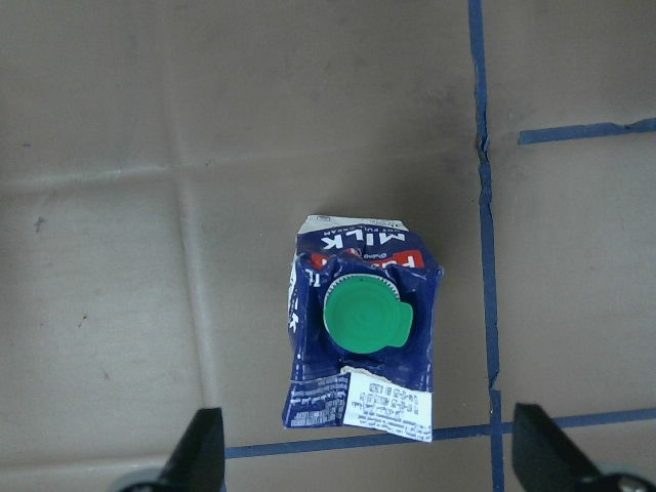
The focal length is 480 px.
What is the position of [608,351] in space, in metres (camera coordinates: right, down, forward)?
(0.231, 0.087, 0.395)

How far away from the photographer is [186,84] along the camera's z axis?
36.7cm

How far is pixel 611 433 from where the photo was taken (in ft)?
1.325

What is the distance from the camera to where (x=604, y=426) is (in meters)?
0.403

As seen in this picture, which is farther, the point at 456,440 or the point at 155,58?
the point at 456,440

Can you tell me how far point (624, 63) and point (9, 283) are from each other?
519 mm

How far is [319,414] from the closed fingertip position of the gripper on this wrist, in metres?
0.049

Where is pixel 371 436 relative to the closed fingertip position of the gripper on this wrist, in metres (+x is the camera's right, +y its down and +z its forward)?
(0.023, 0.104, 0.245)

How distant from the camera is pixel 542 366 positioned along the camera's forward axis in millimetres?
396

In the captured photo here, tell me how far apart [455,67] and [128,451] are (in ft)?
1.358

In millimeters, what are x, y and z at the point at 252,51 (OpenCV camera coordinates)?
(-59, -149, 364)

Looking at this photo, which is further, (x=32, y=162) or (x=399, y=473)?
(x=399, y=473)

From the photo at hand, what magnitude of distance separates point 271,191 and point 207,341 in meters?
0.135

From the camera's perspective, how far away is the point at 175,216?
38.1cm

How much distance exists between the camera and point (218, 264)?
386 mm

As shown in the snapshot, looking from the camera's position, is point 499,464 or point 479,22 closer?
point 479,22

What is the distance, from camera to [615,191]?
14.88 inches

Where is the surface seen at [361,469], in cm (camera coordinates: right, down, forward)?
(2.7, 19.2, 40.9)

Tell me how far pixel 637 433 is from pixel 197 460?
0.424 m

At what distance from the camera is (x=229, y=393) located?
400mm

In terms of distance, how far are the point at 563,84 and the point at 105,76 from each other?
1.160 feet

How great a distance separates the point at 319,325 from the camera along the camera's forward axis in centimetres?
20.2

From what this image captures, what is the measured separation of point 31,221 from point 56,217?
0.021 m

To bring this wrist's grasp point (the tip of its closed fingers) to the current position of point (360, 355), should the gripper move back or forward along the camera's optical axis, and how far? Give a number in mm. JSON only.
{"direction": "forward", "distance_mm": 49}

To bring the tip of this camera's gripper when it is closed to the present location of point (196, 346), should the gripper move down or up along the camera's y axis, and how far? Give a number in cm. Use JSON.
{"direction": "down", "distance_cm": 2.6}
